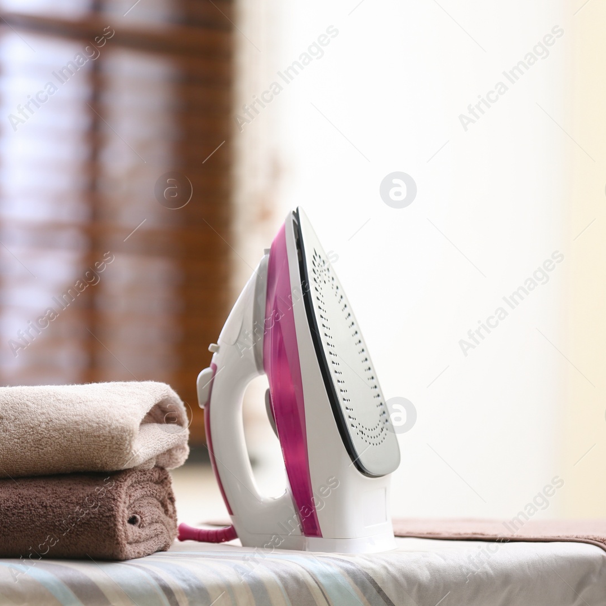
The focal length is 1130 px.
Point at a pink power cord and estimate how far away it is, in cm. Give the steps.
Position in the image: (206, 534)
Edges: (180, 533), (235, 535)
Size in pixels = sqrt((235 - 180)^2 + (535 - 533)^2) = 55 px
Physical size: about 5.0 cm
Depth = focal length * physical size / size in pixels = 1130 * 5.0 / 55 = 102.7 cm
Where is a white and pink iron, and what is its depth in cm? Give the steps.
Position in the image: (302, 408)
Edges: (288, 215), (315, 548)
Size in pixels = sqrt((315 - 288)^2 + (548 - 215)^2) = 334 px
Physical size: about 28.0 cm
Depth = focal length * physical size / size in pixels = 1130 * 28.0 / 334 = 94.7 cm
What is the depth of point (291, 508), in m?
0.954
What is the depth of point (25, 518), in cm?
82.5
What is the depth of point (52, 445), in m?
0.842
